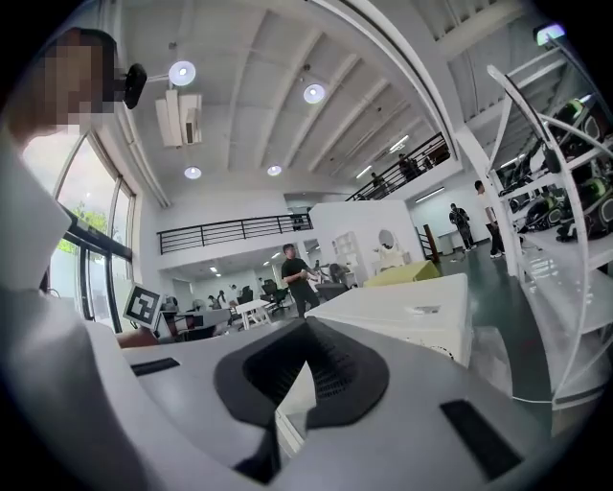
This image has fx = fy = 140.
Input: Tell me how far into the scene the spot at column 215, row 201 sits, measured from the camera. Use feet. Answer in JSON.
Output: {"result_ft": 15.3}
Input: In this picture, how far from the camera is the spot at column 316, row 145 (feet)? Answer in JSON.
Output: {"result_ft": 17.9}
Input: quick check: the spot at column 247, row 188 or the spot at column 423, row 296 closer to cam? Answer in JSON.
Output: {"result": "spot at column 423, row 296"}
